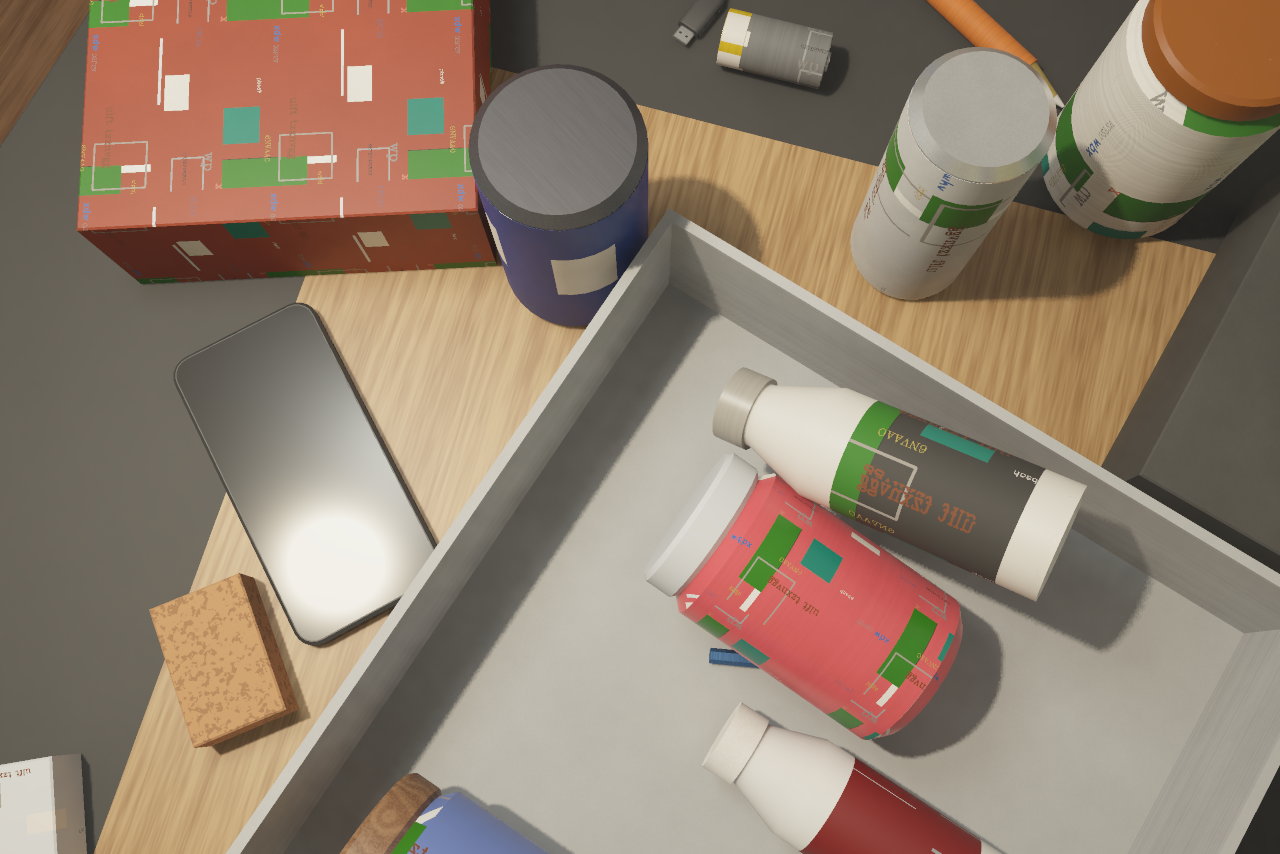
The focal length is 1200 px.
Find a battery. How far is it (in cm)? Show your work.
Location: (774, 48)
Endpoints: (721, 35), (828, 61)
Span in the image = sqrt((828 - 721)**2 + (61 - 35)**2) = 110 px
Actual span ~ 5.1 cm
Depth = focal length * actual span / span in the image = 1200 * 5.1 / 110 = 55.6 cm
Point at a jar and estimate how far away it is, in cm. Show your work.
Location: (808, 599)
Endpoints: (681, 511), (937, 689)
Span in the image = sqrt((937 - 681)**2 + (689 - 511)**2) = 312 px
Actual span ~ 11.5 cm
Depth = focal length * actual span / span in the image = 1200 * 11.5 / 312 = 44.2 cm
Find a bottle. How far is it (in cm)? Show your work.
Location: (906, 477)
Endpoints: (722, 393), (1063, 544)
Span in the image = sqrt((1063 - 722)**2 + (544 - 393)**2) = 373 px
Actual span ~ 13.5 cm
Depth = focal length * actual span / span in the image = 1200 * 13.5 / 373 = 43.4 cm
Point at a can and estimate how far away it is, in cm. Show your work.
Location: (951, 169)
Endpoints: (893, 133), (1002, 213)
Span in the image = sqrt((1002 - 893)**2 + (213 - 133)**2) = 135 px
Actual span ~ 5.1 cm
Depth = focal length * actual span / span in the image = 1200 * 5.1 / 135 = 45.3 cm
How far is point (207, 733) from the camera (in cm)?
48.8
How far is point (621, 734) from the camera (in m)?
0.504
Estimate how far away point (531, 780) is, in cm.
50.1
